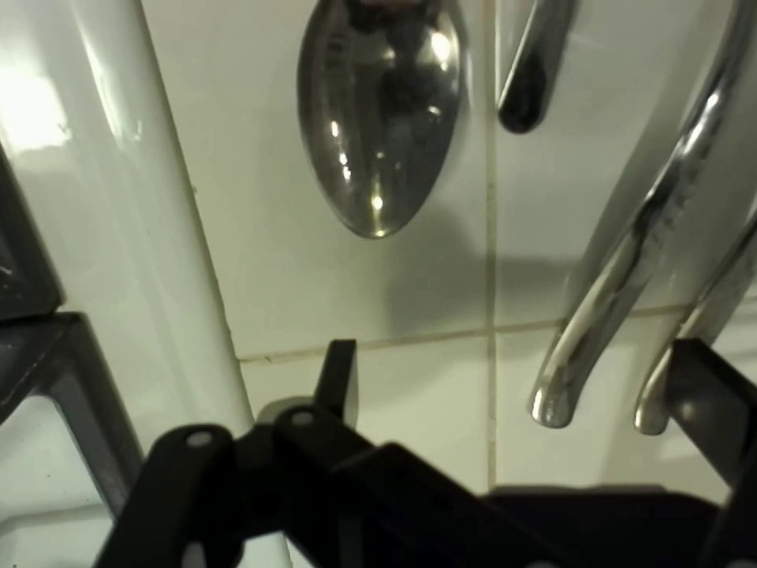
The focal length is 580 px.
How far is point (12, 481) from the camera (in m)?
0.242
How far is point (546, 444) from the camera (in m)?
0.212
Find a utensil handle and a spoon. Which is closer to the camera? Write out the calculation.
Utensil handle: pixel (597, 318), depth ≈ 18.0 cm
Spoon: pixel (380, 61), depth ≈ 12.1 cm
Compare the depths: 12.1 < 18.0
Closer: spoon
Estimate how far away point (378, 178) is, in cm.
13.0
